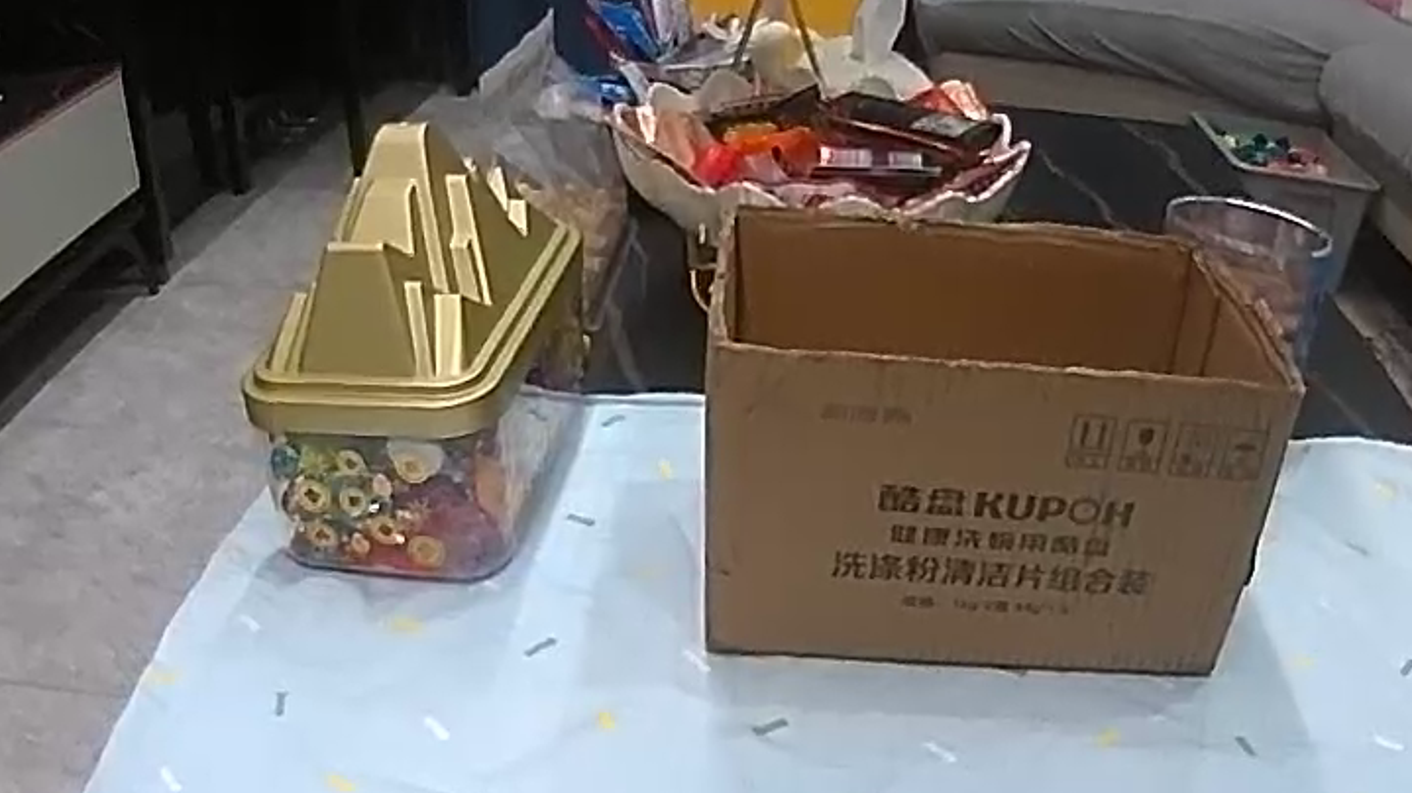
For the cardboard box at x=977, y=448 versus the gold lid, the bigger one in real life is the cardboard box.
To get the cardboard box at x=977, y=448 to the position of the gold lid at x=419, y=322, move it in camera terms 9 inches to the left, 2 inches up and 3 inches forward.
